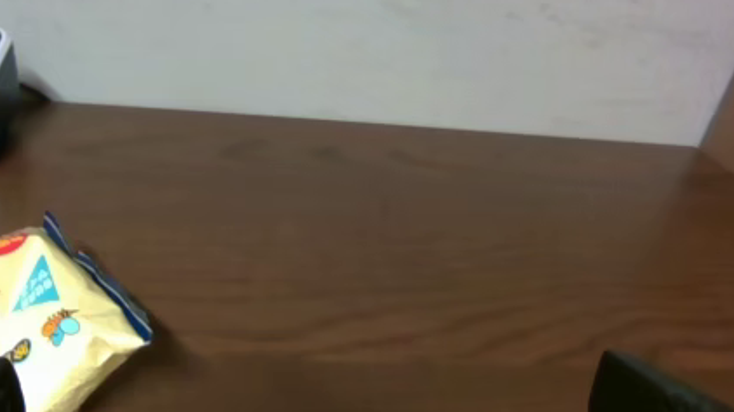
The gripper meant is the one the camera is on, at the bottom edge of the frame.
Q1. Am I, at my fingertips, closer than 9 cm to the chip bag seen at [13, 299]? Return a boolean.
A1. False

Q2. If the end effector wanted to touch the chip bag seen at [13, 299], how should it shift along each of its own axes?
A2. 13.5 cm left, 8.2 cm down, 15.1 cm forward

